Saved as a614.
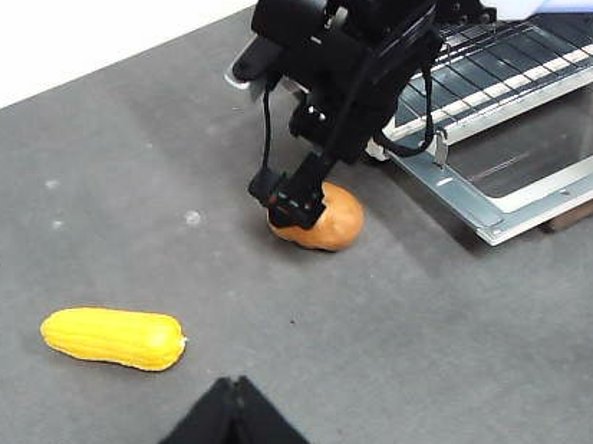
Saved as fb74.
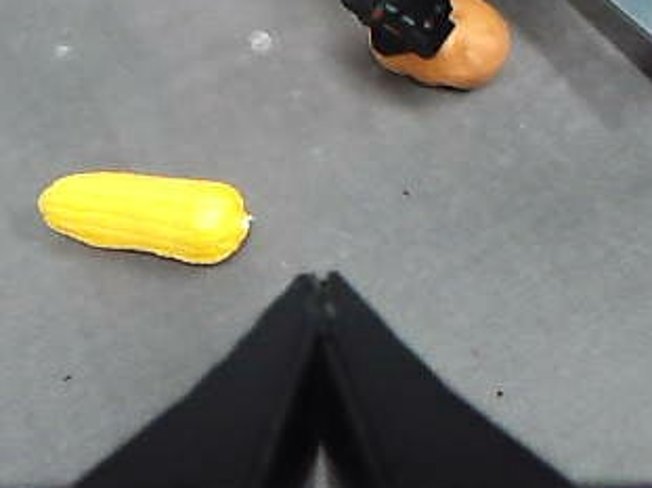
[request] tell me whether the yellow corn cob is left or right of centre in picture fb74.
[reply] Left.
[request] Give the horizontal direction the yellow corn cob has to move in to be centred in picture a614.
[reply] Right.
